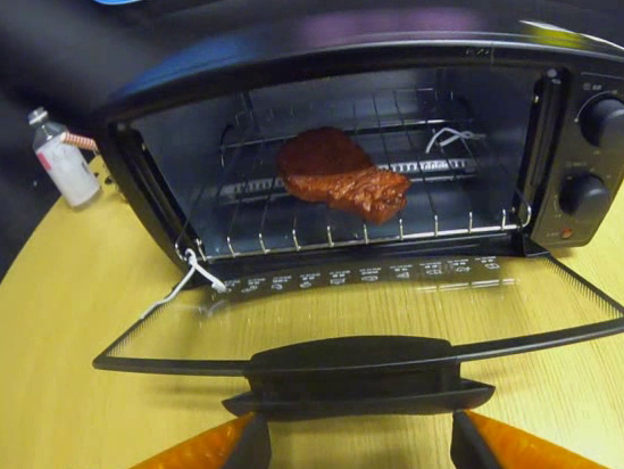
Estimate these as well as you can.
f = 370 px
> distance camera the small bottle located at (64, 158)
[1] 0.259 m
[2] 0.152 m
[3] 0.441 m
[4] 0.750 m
[3] 0.441 m
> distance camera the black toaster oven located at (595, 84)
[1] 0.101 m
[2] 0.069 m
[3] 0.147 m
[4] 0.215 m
[3] 0.147 m
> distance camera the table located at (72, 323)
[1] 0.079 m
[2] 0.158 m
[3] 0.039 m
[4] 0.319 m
[4] 0.319 m
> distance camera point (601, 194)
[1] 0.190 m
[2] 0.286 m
[1] 0.190 m
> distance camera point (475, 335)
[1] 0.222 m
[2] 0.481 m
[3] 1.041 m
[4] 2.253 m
[1] 0.222 m
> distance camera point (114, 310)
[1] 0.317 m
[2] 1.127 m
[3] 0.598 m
[1] 0.317 m
